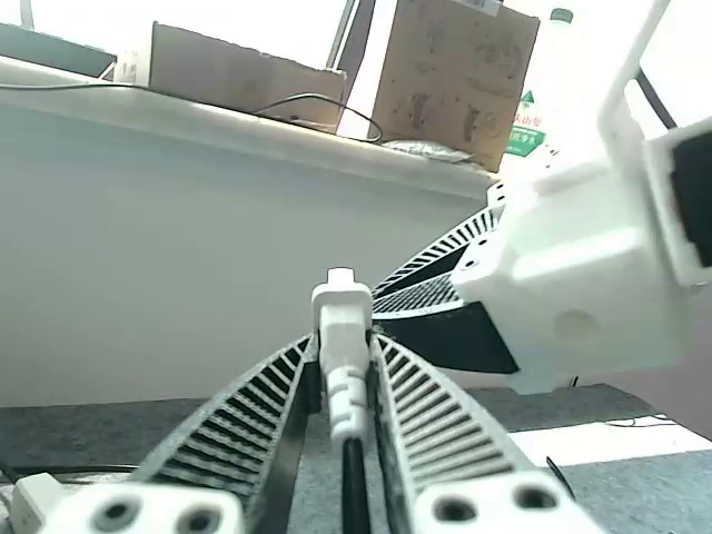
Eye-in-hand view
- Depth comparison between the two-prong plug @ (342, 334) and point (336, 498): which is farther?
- point (336, 498)
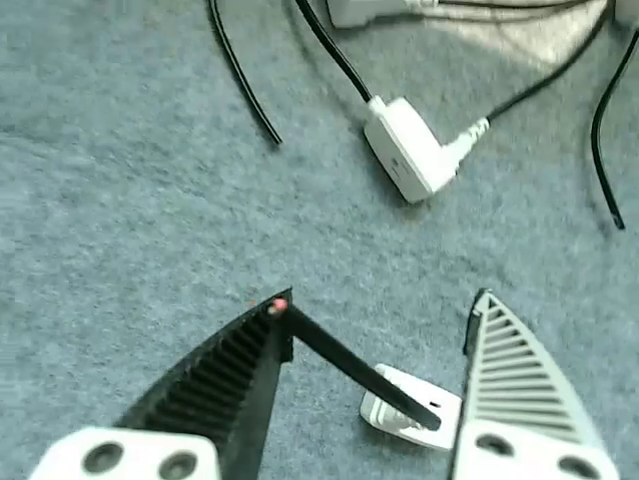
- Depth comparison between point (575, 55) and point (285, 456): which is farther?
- point (575, 55)
